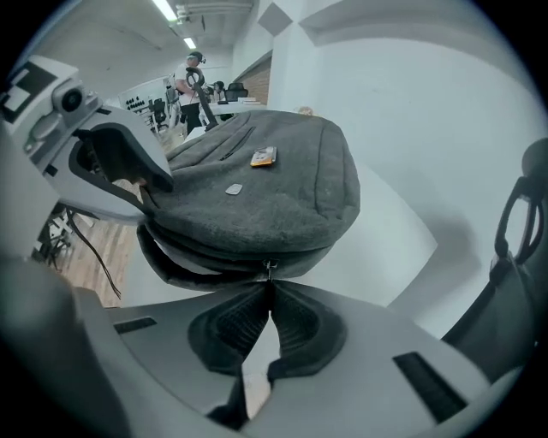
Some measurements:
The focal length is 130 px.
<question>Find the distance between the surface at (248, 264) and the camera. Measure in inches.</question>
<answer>4.2 inches</answer>
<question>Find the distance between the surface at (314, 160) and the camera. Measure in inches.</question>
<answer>7.3 inches</answer>
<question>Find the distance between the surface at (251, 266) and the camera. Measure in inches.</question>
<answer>4.1 inches</answer>
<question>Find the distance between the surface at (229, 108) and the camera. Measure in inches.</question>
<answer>48.9 inches</answer>
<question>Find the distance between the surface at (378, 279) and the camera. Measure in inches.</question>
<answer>5.5 inches</answer>
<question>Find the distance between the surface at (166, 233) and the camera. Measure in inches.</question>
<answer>4.0 inches</answer>
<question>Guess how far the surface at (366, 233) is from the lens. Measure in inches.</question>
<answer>7.4 inches</answer>
